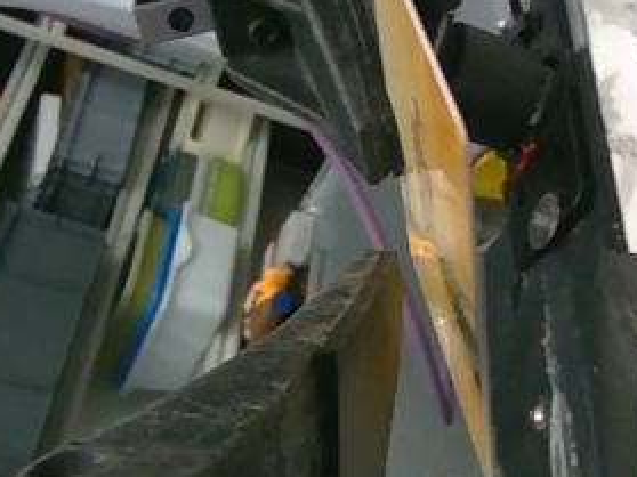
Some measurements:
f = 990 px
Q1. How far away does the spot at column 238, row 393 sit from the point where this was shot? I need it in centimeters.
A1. 9.5

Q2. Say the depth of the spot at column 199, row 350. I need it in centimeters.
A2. 240.1

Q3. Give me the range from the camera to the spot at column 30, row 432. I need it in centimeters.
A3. 219.9

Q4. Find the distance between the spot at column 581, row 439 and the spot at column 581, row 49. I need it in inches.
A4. 8.8

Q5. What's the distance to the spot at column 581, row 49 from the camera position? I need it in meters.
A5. 0.530

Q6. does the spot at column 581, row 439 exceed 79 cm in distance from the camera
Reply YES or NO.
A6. NO

